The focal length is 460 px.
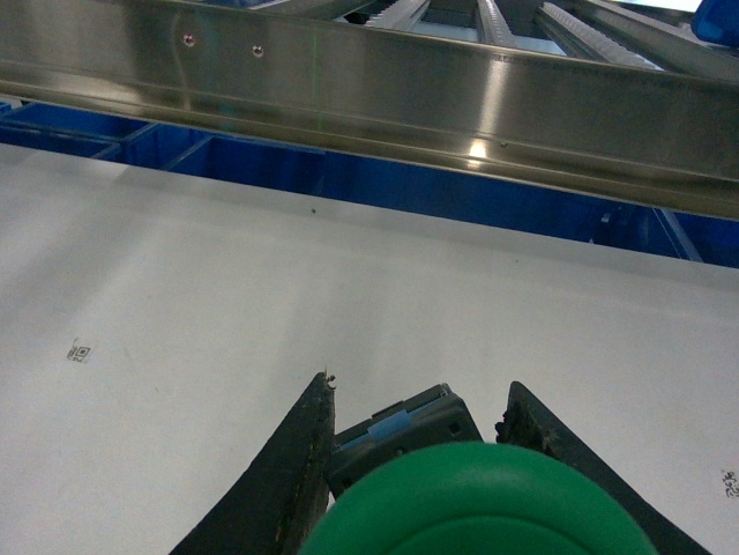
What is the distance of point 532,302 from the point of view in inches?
15.93

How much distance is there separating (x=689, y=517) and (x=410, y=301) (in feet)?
0.78

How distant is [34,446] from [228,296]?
160mm

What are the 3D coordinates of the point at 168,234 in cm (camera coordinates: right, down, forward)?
(-19.6, -4.8, 42.3)

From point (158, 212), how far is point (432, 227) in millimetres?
268

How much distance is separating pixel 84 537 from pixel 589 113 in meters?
0.42

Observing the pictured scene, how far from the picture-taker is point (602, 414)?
1.095 feet

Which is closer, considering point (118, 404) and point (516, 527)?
point (516, 527)

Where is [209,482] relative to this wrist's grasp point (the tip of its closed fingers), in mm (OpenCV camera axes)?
(-111, 95, 173)

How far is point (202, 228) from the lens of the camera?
43.2cm

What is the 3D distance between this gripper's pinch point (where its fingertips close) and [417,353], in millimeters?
256

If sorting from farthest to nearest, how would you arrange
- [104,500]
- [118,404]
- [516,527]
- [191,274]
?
[191,274] > [118,404] > [104,500] > [516,527]

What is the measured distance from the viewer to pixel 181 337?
1.138ft

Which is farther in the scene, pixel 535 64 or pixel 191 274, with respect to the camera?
pixel 191 274

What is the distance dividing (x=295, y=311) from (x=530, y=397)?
0.30 meters

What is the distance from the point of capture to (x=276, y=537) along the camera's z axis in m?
0.06

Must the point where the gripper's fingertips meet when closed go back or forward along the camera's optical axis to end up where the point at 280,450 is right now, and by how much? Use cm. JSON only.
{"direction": "back", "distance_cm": 2.6}

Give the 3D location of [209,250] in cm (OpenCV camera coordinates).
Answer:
(-15.3, -3.2, 41.2)

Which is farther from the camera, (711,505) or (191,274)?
(191,274)

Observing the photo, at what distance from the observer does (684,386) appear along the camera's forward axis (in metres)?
0.36

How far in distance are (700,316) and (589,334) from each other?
0.391 feet

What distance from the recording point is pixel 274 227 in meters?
0.44

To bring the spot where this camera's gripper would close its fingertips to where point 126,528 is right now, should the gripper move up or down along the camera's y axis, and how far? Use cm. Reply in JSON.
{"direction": "down", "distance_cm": 11.2}

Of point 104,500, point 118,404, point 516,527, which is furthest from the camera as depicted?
point 118,404

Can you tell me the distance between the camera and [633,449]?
0.32 m

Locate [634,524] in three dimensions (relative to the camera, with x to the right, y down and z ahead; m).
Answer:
(0.035, 0.032, 0.062)

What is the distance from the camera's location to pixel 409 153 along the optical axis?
378mm
